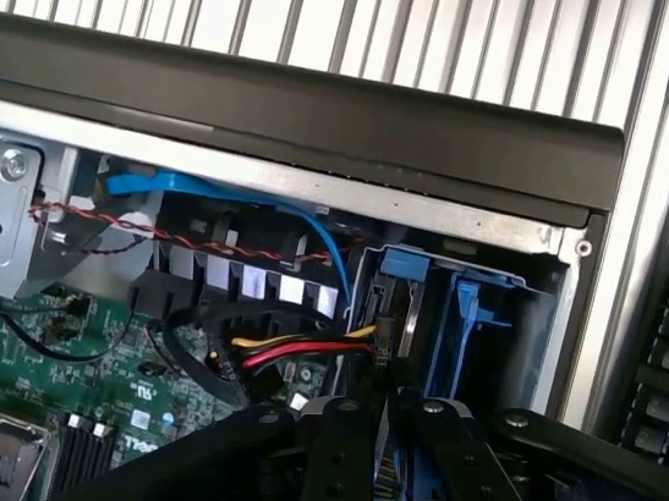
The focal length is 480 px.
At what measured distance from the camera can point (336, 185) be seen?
0.168 metres

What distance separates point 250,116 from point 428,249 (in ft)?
0.266

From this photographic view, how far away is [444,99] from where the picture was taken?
0.164 metres

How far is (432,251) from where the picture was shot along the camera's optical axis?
6.96 inches

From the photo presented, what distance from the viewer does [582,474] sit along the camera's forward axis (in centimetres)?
8.8

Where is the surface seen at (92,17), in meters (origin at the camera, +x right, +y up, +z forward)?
(-0.196, 0.189, 0.385)

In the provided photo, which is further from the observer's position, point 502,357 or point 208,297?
point 208,297

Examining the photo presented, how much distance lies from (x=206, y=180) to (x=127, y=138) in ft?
0.111

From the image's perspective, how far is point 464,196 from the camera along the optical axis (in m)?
0.160

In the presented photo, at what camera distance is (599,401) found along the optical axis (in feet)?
1.013

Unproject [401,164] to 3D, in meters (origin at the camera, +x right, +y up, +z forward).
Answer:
(0.023, 0.029, 0.163)

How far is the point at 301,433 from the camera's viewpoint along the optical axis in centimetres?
10.0

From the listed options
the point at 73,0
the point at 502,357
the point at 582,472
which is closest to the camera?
the point at 582,472

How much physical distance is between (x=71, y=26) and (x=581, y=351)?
0.333m

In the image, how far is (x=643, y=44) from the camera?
1.023 ft

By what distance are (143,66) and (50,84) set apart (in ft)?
0.135

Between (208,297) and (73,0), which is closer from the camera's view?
(208,297)

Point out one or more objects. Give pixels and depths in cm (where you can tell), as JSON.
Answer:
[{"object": "blue drive bays", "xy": [442, 308], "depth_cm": 21.5}, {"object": "disk", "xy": [382, 461]}]
